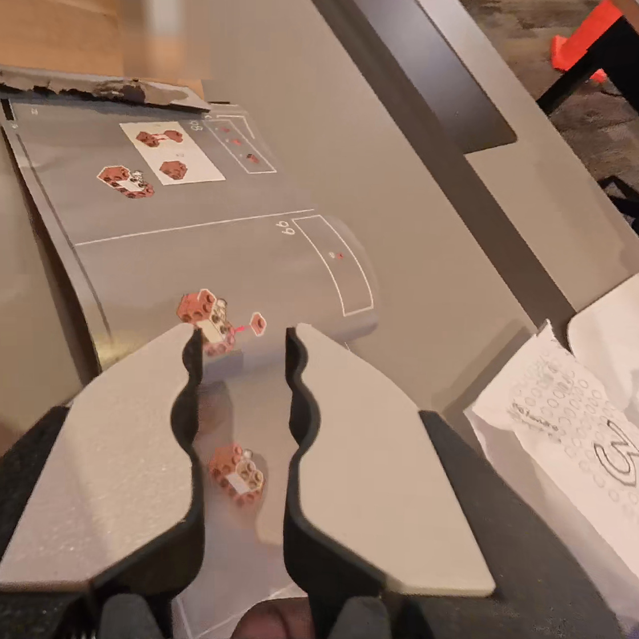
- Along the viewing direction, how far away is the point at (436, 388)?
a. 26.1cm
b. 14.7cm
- a.
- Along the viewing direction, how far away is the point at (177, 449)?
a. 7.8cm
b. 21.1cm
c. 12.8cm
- a.
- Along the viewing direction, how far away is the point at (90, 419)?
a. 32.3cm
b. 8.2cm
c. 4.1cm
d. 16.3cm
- b.
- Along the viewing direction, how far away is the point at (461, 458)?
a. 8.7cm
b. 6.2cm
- a.
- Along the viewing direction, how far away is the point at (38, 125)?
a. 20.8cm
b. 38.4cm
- a.
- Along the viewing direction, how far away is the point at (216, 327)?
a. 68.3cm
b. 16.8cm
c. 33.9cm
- b.
